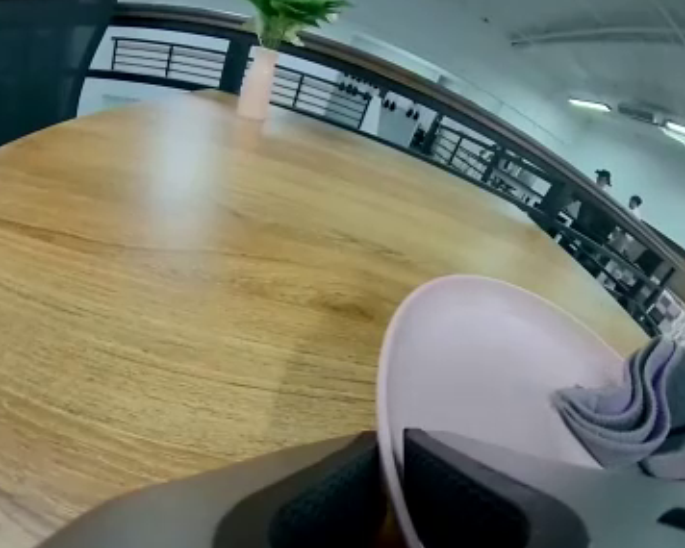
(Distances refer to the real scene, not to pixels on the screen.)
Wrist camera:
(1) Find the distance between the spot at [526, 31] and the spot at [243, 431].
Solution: Around 6.31 m.
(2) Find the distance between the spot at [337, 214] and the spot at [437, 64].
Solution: Around 5.86 m.
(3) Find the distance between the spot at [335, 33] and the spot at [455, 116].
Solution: Around 5.36 m.
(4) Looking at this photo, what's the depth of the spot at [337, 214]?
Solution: About 0.29 m from the camera.
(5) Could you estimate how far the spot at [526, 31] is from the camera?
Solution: The depth is 3.55 m.
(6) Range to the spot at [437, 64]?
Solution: 4.45 m or so.
